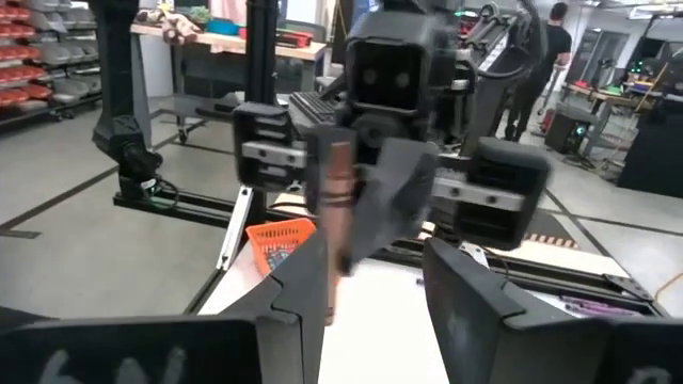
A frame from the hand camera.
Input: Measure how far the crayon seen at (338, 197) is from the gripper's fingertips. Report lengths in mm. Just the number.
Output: 46
